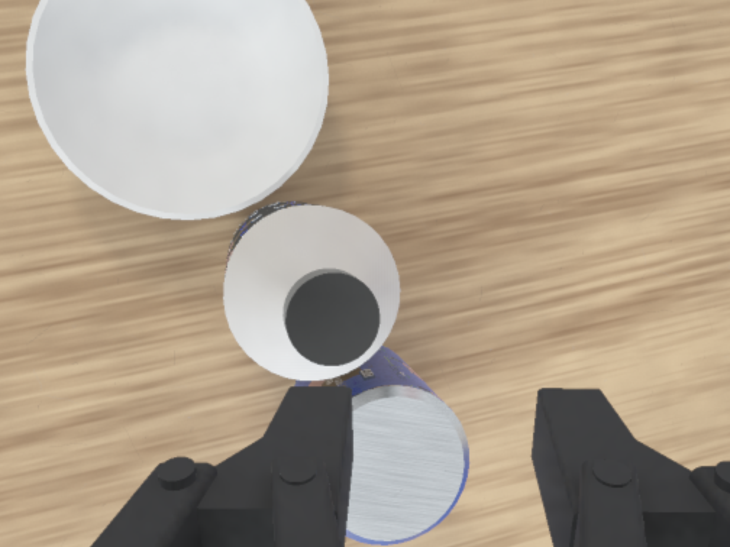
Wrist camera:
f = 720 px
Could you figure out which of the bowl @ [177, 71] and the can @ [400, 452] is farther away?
The bowl
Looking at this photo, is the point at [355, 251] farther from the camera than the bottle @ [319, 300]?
Yes
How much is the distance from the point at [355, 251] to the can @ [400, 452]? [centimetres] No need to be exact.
11 centimetres
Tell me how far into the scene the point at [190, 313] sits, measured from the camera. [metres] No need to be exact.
0.41 metres
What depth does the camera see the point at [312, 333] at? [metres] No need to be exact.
0.23 metres
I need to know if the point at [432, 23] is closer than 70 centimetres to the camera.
Yes
